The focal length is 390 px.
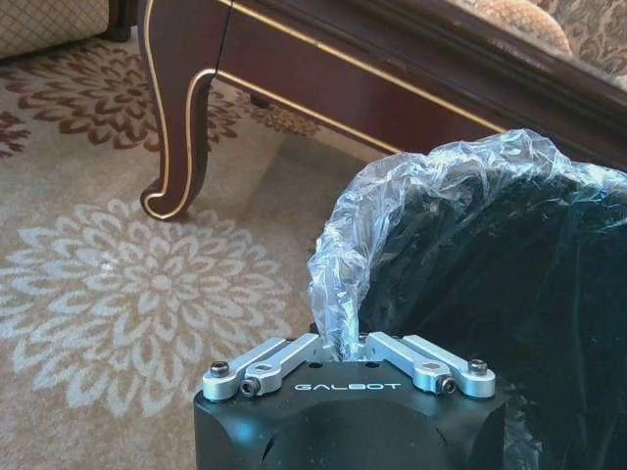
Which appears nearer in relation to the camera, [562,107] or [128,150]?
[562,107]

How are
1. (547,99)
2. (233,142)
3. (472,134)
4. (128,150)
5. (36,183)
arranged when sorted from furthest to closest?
(233,142), (128,150), (36,183), (472,134), (547,99)

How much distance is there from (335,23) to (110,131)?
64.2 cm

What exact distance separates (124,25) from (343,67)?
1.052 meters

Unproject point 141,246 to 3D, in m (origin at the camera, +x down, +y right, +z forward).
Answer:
(0.012, -0.309, 0.684)

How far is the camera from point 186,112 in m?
0.610

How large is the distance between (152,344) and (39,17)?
2.828ft

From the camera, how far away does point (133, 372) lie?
52.0 cm

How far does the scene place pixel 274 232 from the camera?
0.850 metres

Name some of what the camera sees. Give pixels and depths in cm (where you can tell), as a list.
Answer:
- black trash bin [509,295]
- curved table leg [181,128]: 62.7 cm
- clear liner [392,196]

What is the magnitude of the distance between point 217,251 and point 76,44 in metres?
0.880

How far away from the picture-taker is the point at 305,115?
22.73 inches

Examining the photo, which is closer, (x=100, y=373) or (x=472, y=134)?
(x=100, y=373)

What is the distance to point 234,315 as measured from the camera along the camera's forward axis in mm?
649

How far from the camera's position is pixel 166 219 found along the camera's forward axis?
74.8 centimetres

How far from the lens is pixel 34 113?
83.8cm

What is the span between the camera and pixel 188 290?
25.69 inches

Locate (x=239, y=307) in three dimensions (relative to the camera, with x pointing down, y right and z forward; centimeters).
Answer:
(11.8, -13.1, 66.5)
